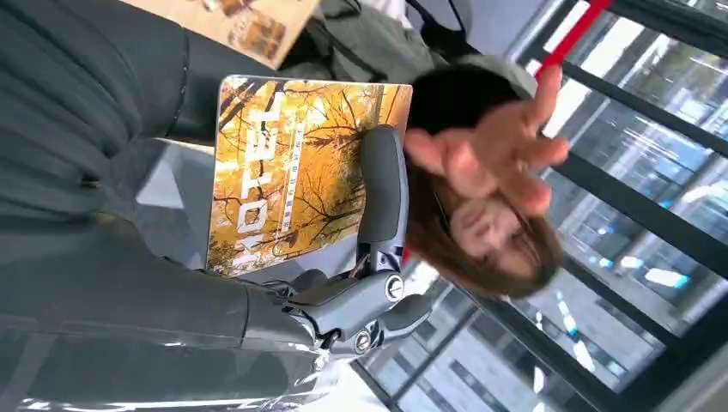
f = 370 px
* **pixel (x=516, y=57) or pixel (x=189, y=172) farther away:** pixel (x=516, y=57)
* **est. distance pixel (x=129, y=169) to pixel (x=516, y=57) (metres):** 3.00
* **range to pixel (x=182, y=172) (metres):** 1.41
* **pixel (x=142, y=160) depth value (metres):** 1.34
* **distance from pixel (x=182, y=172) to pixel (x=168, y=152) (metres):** 0.09
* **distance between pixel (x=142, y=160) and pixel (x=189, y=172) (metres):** 0.16
